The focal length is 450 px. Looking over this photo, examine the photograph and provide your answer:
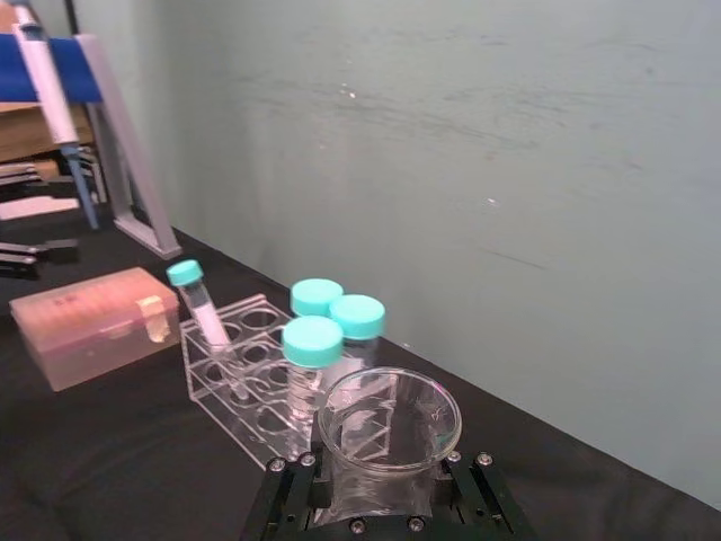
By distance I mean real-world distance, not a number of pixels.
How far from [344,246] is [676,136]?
2.065 feet

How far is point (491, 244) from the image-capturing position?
2.443ft

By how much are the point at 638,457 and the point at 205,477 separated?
698 millimetres

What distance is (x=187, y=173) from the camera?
1357 mm

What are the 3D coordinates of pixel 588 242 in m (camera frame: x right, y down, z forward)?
(0.332, -0.042, 0.638)

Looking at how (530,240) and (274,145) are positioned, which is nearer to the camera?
(530,240)

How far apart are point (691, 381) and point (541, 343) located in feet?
0.678

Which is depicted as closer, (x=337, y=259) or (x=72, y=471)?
(x=72, y=471)

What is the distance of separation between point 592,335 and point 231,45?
0.971 meters

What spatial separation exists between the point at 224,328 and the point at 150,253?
324mm

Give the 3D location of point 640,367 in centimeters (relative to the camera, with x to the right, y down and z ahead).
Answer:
(41.5, 14.2, 64.8)

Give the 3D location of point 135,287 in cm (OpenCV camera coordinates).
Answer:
(-21.4, 1.5, 42.3)

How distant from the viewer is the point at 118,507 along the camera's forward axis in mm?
276

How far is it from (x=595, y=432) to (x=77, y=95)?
0.892m

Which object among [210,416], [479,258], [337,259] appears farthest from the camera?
[337,259]

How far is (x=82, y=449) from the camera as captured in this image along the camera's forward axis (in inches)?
12.33

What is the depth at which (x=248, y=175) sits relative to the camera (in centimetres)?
114.5

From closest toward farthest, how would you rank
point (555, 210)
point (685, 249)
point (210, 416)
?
1. point (210, 416)
2. point (685, 249)
3. point (555, 210)

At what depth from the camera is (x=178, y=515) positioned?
0.273 meters

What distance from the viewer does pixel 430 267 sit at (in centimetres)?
84.6

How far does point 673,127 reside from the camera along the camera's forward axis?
0.526 metres

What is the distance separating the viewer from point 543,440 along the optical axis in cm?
34.4

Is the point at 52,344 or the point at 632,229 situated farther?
the point at 632,229
